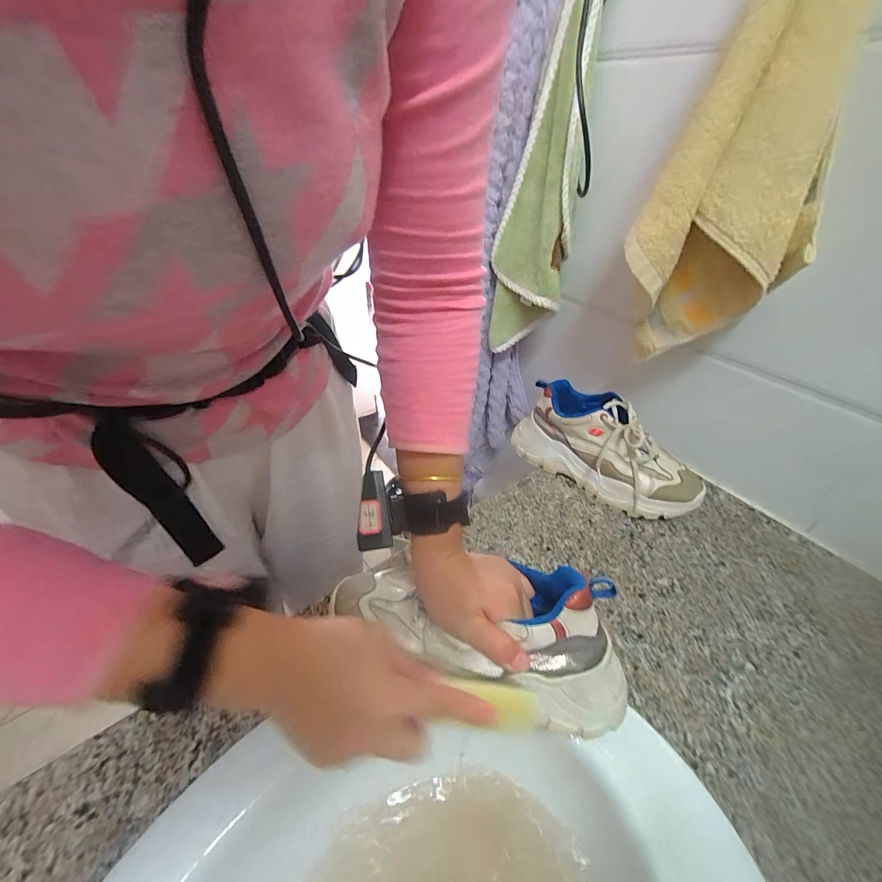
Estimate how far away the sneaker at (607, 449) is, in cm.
53.5
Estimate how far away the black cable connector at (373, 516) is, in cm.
34.1
